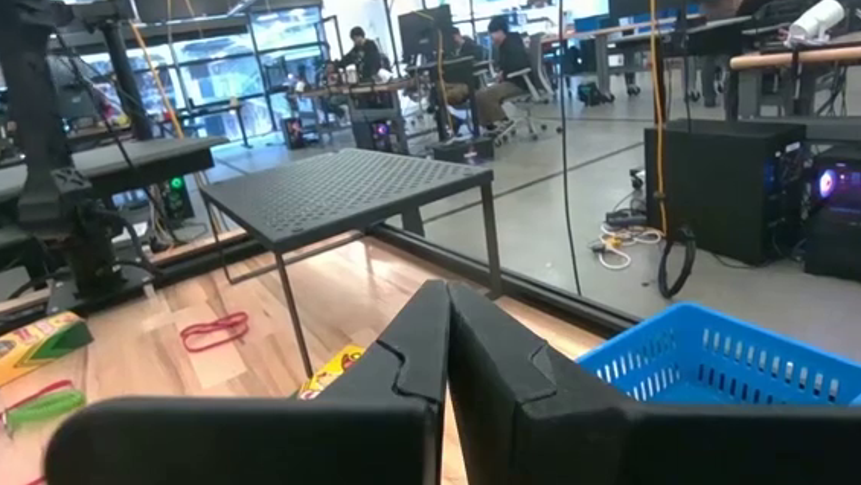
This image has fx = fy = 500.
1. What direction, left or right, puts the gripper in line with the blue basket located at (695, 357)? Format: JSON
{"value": "right"}
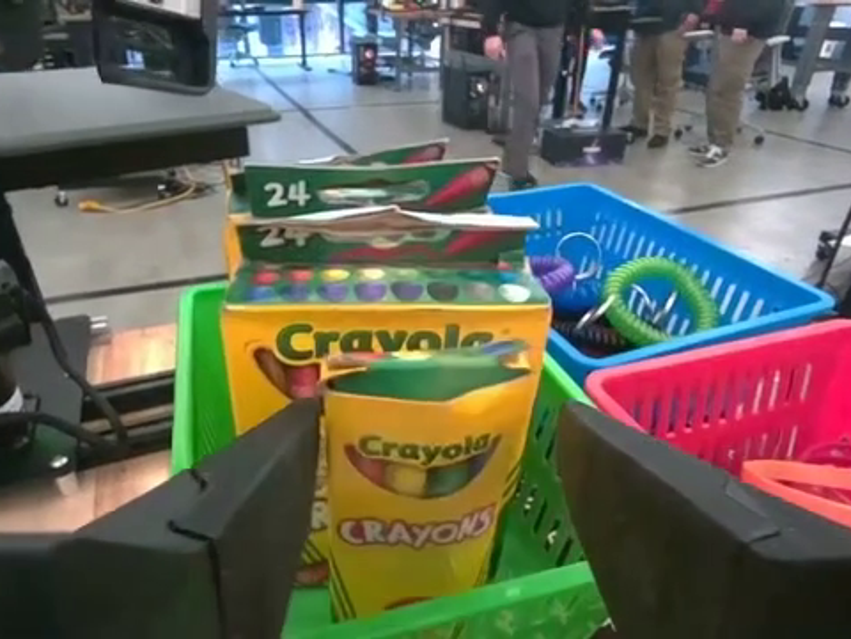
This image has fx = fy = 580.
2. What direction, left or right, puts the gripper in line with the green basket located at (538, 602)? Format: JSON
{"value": "right"}
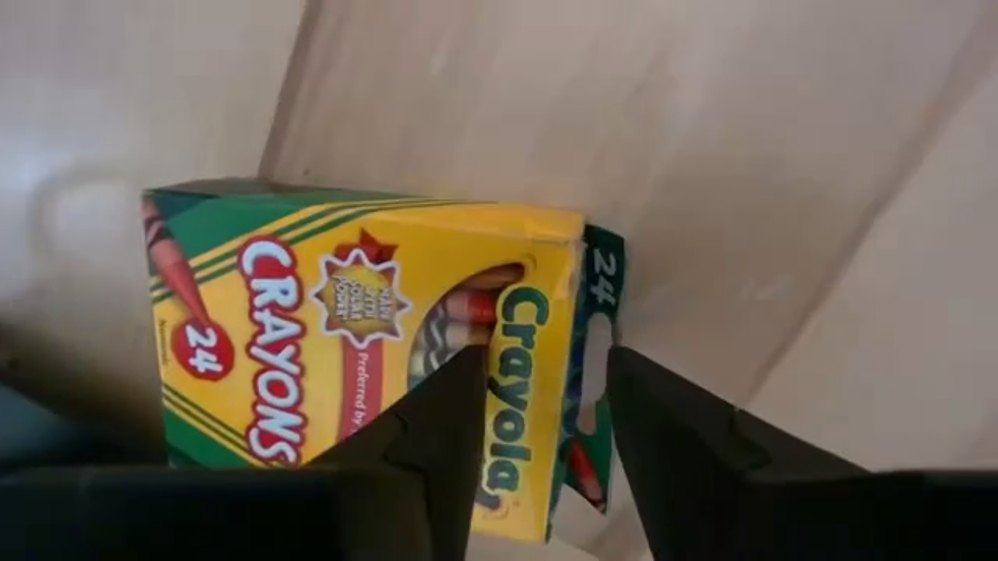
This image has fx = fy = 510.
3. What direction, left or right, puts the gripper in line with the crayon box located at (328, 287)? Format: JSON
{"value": "left"}
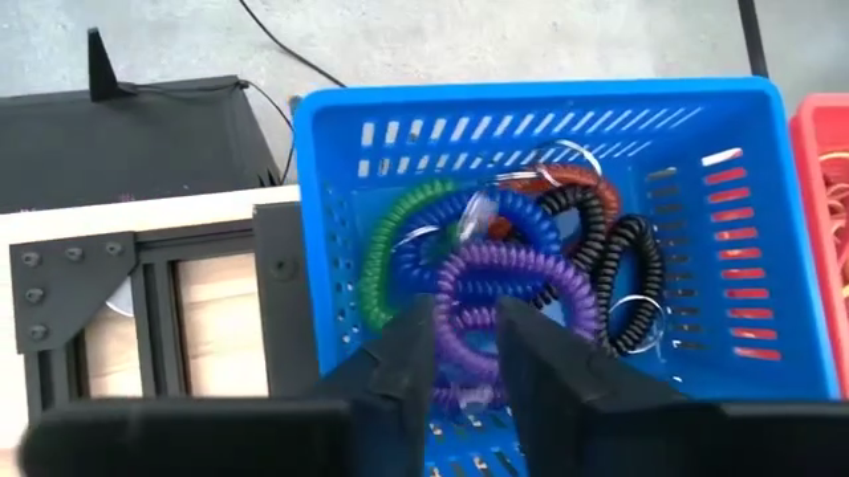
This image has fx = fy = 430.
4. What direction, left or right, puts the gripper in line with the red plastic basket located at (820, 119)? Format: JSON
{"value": "right"}
